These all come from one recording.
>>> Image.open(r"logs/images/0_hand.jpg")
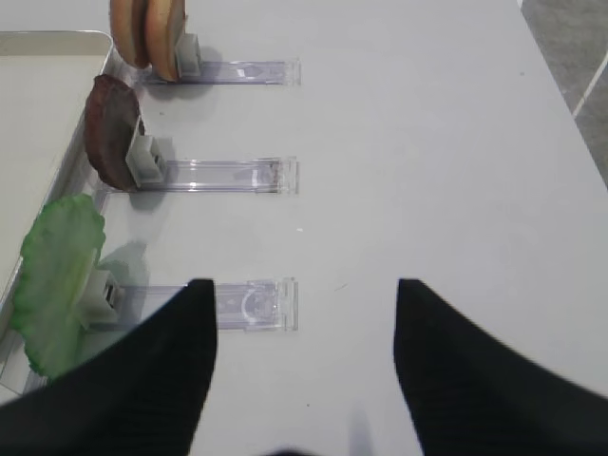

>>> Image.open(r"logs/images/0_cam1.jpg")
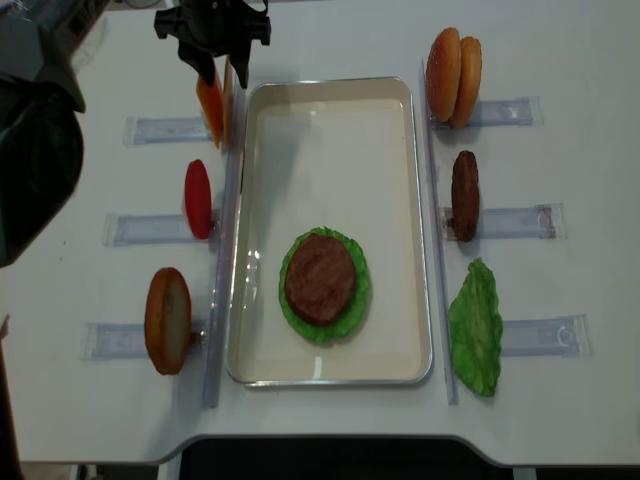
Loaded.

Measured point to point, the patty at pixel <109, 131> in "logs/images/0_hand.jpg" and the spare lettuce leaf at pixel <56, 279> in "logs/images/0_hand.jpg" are 11.4 cm apart.
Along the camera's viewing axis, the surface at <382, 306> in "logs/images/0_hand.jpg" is 32.6 cm out.
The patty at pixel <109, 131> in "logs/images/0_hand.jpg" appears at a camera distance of 32.2 cm.
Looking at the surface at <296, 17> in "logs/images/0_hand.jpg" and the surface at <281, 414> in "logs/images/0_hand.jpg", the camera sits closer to the surface at <281, 414> in "logs/images/0_hand.jpg".
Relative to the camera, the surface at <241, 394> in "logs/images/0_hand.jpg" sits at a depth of 28.9 cm.
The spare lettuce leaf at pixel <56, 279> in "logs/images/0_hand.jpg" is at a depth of 25.5 cm.
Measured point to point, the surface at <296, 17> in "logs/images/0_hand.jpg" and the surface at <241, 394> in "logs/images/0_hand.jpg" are 42.1 cm apart.
